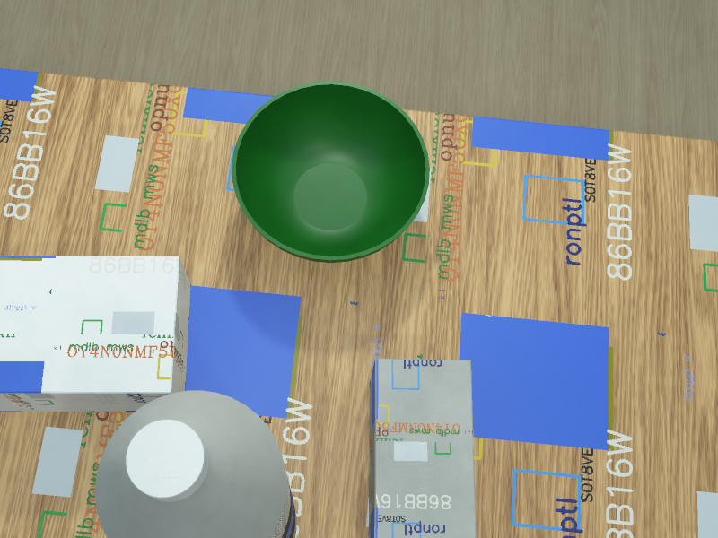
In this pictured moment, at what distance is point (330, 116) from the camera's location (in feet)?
2.44

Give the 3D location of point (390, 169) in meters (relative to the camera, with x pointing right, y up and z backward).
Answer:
(0.025, 0.078, -0.740)

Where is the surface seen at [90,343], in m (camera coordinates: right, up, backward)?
(-0.180, -0.050, -0.635)

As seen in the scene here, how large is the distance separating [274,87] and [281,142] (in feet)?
2.81

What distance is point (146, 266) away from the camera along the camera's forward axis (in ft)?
2.15

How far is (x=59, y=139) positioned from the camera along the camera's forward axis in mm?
755

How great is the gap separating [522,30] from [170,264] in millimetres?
1129

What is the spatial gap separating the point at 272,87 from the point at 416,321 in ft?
3.08

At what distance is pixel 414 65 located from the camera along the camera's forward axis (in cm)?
159.4

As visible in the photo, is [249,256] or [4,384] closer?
[4,384]

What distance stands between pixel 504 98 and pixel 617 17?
0.860 ft

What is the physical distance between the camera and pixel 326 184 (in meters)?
0.75

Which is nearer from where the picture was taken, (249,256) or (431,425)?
(431,425)

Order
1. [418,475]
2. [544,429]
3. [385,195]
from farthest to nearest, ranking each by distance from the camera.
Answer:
1. [385,195]
2. [544,429]
3. [418,475]

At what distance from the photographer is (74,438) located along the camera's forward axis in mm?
676

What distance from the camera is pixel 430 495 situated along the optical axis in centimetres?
59.7

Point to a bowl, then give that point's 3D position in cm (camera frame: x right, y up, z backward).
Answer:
(330, 171), at (-2.2, 7.7, -75.0)

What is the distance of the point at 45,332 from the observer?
63.7 centimetres
